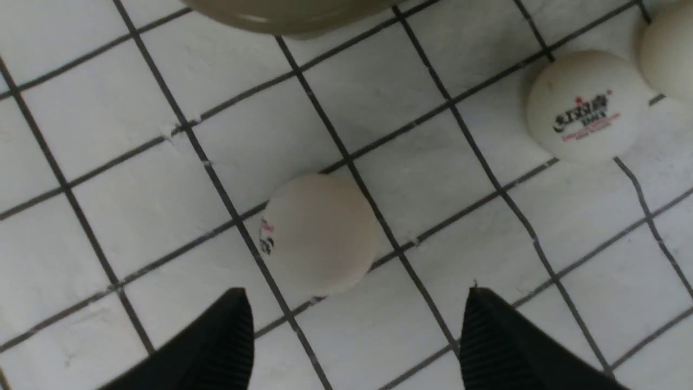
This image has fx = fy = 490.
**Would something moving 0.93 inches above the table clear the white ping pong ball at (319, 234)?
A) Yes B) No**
B

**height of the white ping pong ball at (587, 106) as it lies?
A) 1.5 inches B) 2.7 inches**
A

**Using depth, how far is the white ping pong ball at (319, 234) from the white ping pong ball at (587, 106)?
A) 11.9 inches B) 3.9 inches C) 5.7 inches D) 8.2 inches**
B

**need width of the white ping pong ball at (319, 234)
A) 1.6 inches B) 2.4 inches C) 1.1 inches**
A

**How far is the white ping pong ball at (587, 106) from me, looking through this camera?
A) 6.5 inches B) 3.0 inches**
A

